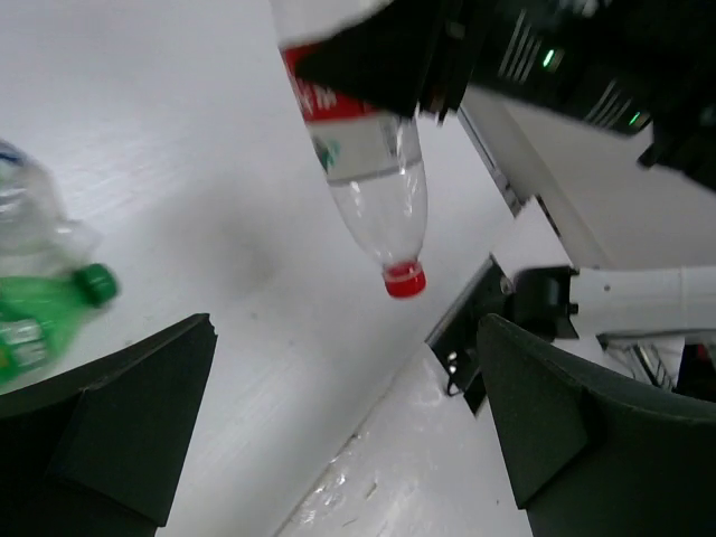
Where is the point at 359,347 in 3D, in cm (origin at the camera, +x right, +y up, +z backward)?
(-0.2, -7.8, -47.4)

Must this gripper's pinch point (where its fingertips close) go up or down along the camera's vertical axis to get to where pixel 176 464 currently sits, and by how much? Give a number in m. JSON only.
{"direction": "down", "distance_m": 0.036}

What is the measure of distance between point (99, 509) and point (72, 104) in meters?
0.366

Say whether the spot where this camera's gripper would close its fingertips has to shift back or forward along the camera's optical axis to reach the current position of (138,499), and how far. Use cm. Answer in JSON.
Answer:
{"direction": "back", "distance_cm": 4.9}

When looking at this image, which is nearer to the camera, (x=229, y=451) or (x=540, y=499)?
(x=540, y=499)

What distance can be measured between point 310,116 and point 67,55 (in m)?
0.234

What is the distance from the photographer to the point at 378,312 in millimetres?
501

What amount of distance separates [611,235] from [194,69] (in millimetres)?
684

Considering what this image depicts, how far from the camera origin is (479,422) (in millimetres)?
565

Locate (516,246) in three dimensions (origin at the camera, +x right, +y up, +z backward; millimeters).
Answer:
(249, 45, -702)

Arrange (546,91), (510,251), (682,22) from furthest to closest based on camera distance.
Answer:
1. (510,251)
2. (546,91)
3. (682,22)

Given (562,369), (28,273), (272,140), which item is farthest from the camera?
(272,140)

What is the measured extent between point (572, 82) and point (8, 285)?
35.6 cm

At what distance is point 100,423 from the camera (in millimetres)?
86

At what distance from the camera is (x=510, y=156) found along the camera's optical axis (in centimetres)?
75.8

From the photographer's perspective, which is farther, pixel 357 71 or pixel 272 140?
pixel 272 140

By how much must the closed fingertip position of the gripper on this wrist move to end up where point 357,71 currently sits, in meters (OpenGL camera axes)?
(0.004, 0.131, -0.096)

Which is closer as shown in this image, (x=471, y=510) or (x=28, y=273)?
(x=28, y=273)

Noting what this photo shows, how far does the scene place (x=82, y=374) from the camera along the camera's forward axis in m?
0.093

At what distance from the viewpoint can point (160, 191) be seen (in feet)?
1.237

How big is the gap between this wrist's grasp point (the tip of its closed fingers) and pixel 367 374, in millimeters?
336

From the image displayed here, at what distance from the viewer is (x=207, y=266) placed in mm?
389

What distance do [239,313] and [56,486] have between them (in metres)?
0.329

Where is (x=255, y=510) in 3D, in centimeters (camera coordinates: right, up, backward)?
(-9.0, -20.2, -37.1)

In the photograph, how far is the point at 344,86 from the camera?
0.251m

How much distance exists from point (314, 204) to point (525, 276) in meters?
0.261

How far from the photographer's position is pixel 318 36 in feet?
0.804
